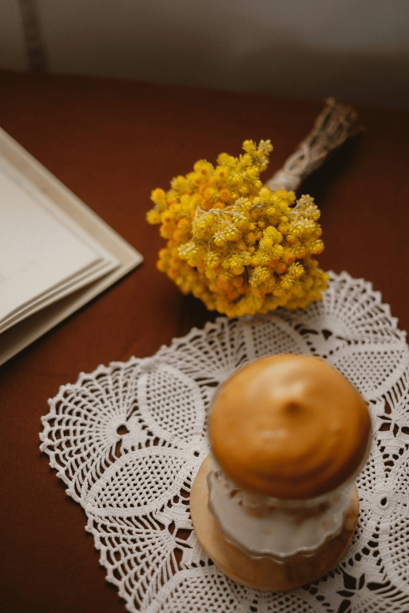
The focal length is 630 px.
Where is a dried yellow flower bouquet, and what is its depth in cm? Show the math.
Position in the image: (238, 237)
Endpoints: (171, 184), (319, 298)
Span in the image = √((319 − 171)² + (298 − 184)²) = 187 px
Physical span ≈ 10.5 cm
Depth = focal length × physical span / span in the image = 630 × 10.5 / 187 = 35.4 cm
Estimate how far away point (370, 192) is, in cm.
45.2
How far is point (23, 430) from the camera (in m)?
0.361
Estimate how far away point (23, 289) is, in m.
0.383
